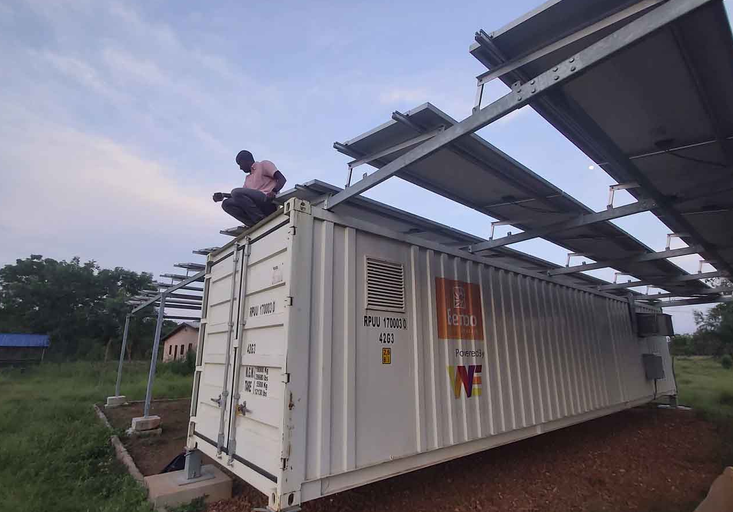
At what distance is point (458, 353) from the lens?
4.56m

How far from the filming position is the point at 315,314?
11.1 feet

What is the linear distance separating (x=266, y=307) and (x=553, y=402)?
4743mm

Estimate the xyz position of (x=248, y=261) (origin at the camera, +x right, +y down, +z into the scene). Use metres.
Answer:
(-1.24, 0.06, 4.23)

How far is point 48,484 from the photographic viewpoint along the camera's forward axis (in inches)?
202

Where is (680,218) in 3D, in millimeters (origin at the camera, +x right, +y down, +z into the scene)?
(4113, -491, 5089)

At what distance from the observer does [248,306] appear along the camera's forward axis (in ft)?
13.4

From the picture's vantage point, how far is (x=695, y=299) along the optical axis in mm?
10601

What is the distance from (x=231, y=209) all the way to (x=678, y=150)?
470 centimetres

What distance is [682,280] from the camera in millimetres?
8562

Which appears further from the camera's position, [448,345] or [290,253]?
[448,345]

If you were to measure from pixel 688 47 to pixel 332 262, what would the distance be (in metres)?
3.07

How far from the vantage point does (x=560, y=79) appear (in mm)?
2455

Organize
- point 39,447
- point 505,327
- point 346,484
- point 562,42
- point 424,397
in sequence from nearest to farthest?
point 562,42 < point 346,484 < point 424,397 < point 505,327 < point 39,447

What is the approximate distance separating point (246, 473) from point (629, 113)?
4562 millimetres

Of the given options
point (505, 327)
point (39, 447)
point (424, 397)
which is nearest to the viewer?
point (424, 397)

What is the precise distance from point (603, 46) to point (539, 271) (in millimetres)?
5731

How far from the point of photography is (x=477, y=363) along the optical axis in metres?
4.76

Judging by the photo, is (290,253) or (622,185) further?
(622,185)

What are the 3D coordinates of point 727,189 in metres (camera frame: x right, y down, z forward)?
(4.00, -0.73, 4.28)

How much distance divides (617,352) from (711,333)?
32893mm

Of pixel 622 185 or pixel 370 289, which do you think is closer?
pixel 370 289

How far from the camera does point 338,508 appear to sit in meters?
4.40
